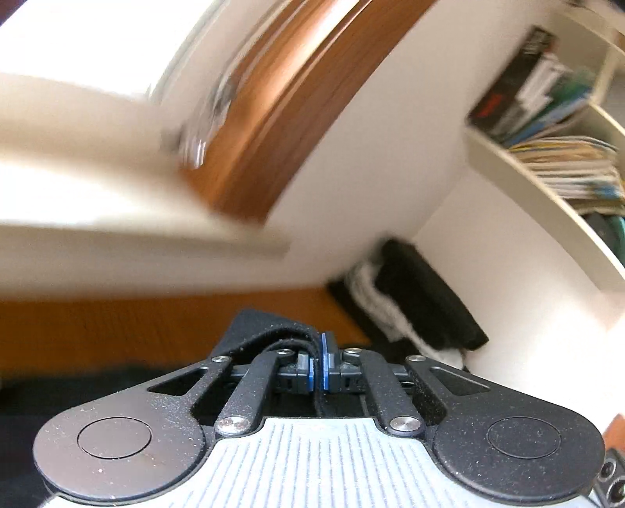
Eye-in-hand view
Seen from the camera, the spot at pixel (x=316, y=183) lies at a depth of 35.7 centimetres.
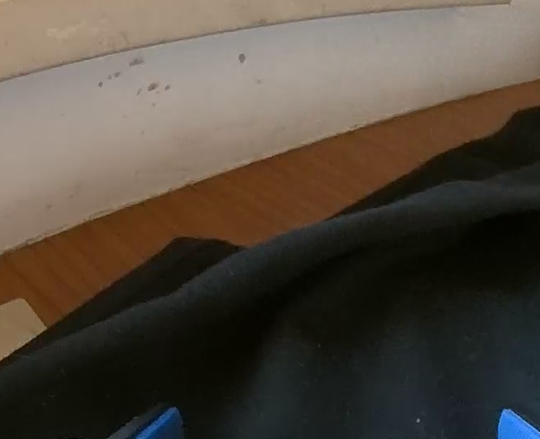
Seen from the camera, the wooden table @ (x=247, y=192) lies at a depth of 30.5 centimetres.
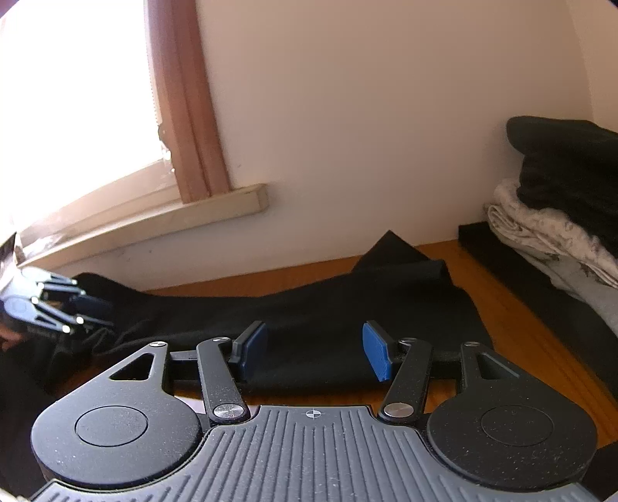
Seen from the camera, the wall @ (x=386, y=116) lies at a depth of 33.1 centimetres.
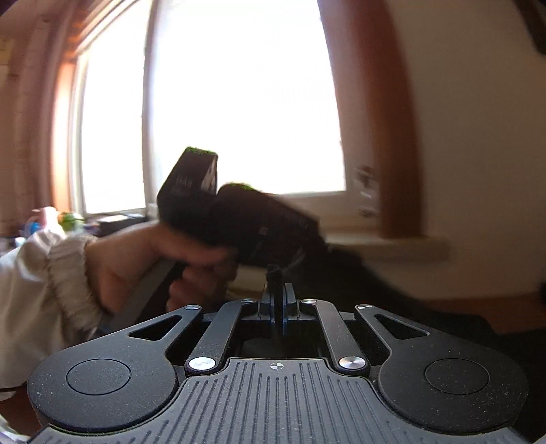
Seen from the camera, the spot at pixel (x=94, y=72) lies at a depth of 87.1 centimetres.
